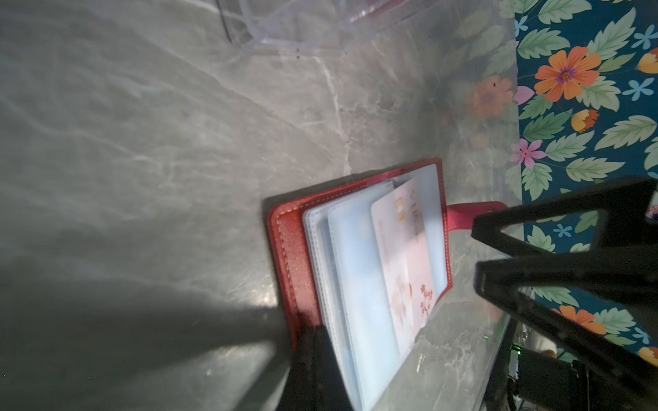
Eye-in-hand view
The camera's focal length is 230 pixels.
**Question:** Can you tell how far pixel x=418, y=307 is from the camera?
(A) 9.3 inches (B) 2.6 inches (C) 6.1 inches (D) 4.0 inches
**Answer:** (C) 6.1 inches

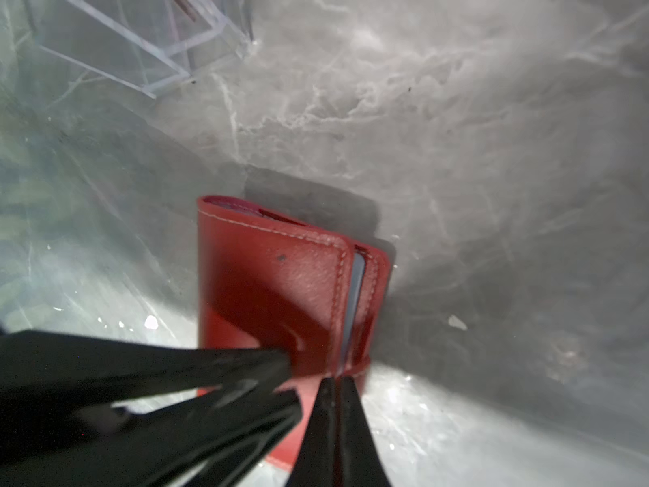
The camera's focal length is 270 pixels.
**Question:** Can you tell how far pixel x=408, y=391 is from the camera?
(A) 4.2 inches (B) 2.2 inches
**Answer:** (A) 4.2 inches

